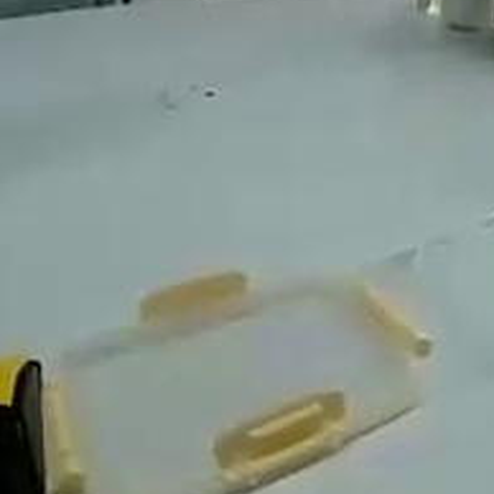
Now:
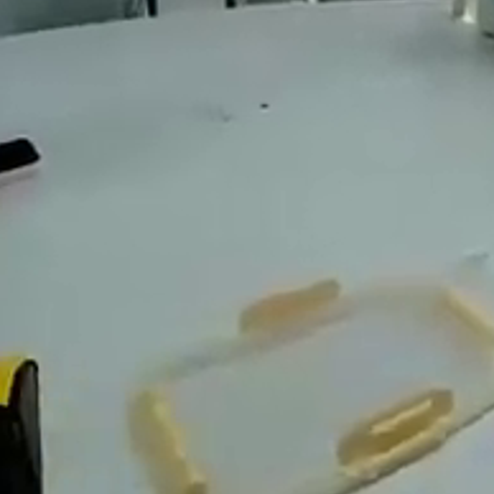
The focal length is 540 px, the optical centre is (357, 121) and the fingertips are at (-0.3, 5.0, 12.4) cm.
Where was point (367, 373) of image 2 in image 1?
[268, 371]
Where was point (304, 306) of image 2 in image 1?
[208, 299]
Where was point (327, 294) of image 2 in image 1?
[232, 287]
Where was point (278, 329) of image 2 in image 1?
[181, 321]
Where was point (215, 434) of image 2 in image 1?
[108, 425]
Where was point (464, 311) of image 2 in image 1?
[380, 311]
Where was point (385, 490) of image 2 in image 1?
out of view
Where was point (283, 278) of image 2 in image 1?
[194, 269]
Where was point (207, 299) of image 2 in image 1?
[127, 286]
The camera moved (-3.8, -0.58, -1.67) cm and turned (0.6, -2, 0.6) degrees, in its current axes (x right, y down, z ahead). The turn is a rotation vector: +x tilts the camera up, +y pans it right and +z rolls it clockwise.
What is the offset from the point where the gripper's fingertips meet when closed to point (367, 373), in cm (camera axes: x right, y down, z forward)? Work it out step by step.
Match in image 1: (268, 371)
Lens distortion: too large to triangulate
Depth ≈ 26.7 cm
Right of the camera ≈ 0.5 cm
Down from the camera ≈ 13.5 cm
From the fingertips = (right, down, depth) − fingertips = (0.5, 13.5, 26.7) − (-0.3, 5.0, 12.4) = (0.8, 8.5, 14.3) cm
Would the fingertips close on that exact spot? no
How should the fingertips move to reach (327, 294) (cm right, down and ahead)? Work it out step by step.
Match in image 1: (232, 287)
Lens distortion: large, but it has little effect on this depth
With the camera's turn undone = (232, 287) rotated by (-0.6, 2, -0.6) degrees = (253, 293)
Shift in x = 253 − 327 = -74 px
Pixels from centre = 253 − 357 = -104 px
Depth = (focal length × move right − pixels from centre × move ahead) / shift = (540 × (-3.8) − (-104) × (-1.67)) / (-74) = (-2052 − 173.68) / (-74) = -2225.68 / (-74) = 30.1 cm
Right of the camera ≈ -1.8 cm
Down from the camera ≈ 10.0 cm
From the fingertips = (right, down, depth) − fingertips = (-1.8, 10.0, 30.1) − (-0.3, 5.0, 12.4) = (-1.5, 5.0, 17.7) cm
Would the fingertips close on that exact spot? no
